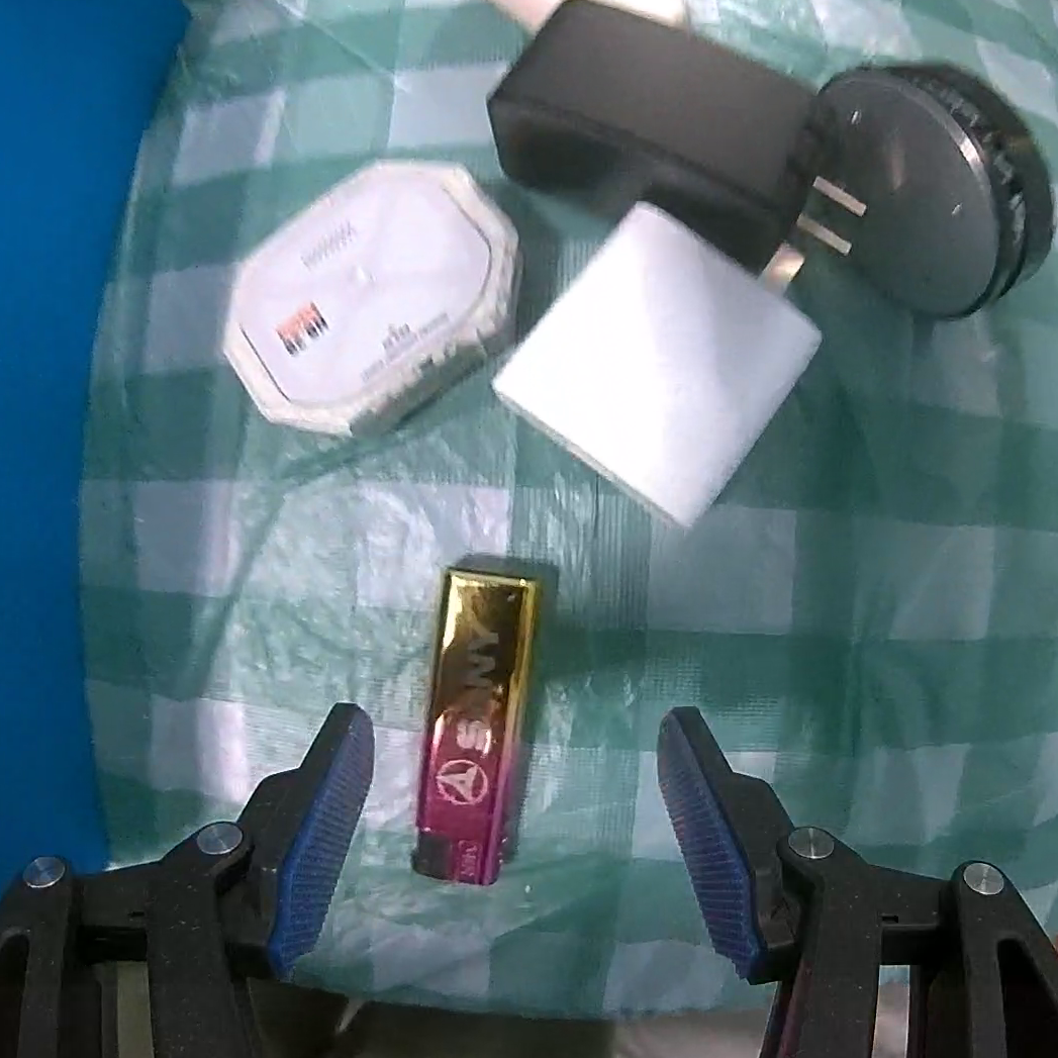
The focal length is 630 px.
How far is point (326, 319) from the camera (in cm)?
12.2
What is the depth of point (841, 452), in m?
0.13
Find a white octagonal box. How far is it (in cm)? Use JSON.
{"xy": [371, 299], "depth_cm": 12.1}
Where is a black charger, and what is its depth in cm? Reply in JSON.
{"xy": [650, 132], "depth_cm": 9.3}
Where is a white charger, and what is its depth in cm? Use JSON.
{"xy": [661, 379], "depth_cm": 11.2}
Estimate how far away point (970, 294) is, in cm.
9.5
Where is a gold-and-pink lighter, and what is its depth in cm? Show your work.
Location: (483, 724)
Edges: (427, 715), (523, 726)
Size in the image = √((523 − 427)² + (726 − 715)²) = 97 px
Real size ≈ 2.2 cm
Depth = focal length × real size ÷ size in the image = 630 × 2.2 ÷ 97 = 14.3 cm
